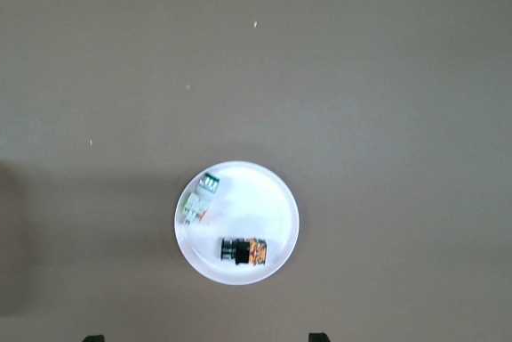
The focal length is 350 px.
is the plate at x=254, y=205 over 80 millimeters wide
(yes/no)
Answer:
yes
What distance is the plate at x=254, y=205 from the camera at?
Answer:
roughly 52.1 centimeters
